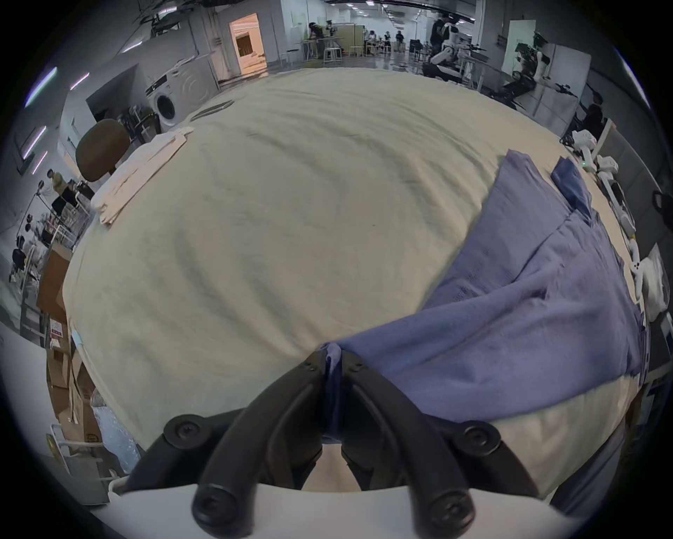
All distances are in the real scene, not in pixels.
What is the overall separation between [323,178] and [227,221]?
9.8cm

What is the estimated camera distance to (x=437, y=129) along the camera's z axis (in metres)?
0.23

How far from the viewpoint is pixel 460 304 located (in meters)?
0.11

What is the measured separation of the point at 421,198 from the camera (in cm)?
15.9

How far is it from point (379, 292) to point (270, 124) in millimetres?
308

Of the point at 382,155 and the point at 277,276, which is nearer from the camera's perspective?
the point at 277,276

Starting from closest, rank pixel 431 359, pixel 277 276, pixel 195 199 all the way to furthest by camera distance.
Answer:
1. pixel 431 359
2. pixel 277 276
3. pixel 195 199

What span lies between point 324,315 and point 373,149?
0.615 ft

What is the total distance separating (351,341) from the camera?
112 mm

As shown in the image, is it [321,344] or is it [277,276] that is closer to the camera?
[321,344]

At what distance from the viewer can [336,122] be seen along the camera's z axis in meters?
0.23

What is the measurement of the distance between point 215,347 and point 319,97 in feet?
1.49

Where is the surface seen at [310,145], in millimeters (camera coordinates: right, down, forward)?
(-32, -149, 206)

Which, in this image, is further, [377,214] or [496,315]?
[377,214]

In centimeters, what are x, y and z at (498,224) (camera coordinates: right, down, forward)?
(15.2, -4.3, 14.4)

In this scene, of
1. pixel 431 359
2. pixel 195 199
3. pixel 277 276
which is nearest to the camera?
pixel 431 359

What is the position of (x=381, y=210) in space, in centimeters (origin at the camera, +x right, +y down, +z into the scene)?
(3.6, -4.9, 15.5)

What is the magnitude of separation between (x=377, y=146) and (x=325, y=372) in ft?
0.74

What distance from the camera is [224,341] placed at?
11.4cm

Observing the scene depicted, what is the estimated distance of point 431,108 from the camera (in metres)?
0.27

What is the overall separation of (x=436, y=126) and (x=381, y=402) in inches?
13.80

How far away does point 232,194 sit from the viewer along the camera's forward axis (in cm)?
17.6

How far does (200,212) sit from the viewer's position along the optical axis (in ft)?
0.56
